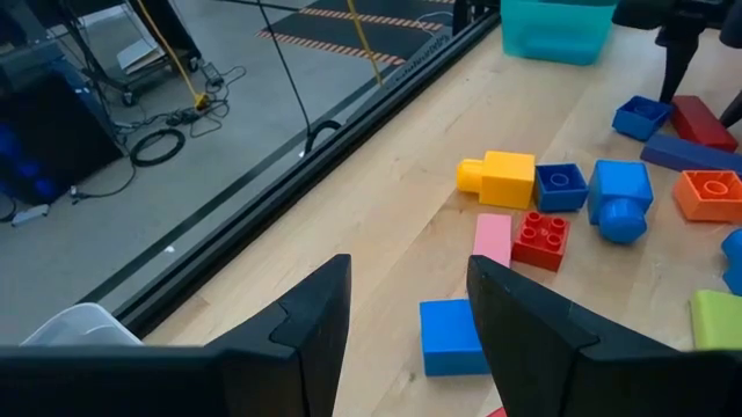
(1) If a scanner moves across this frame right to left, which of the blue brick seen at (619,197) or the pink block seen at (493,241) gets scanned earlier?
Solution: the blue brick
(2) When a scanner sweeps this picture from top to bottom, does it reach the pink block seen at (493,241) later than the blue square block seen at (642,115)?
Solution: yes
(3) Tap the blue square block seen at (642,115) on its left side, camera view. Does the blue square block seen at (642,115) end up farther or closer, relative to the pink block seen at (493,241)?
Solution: farther
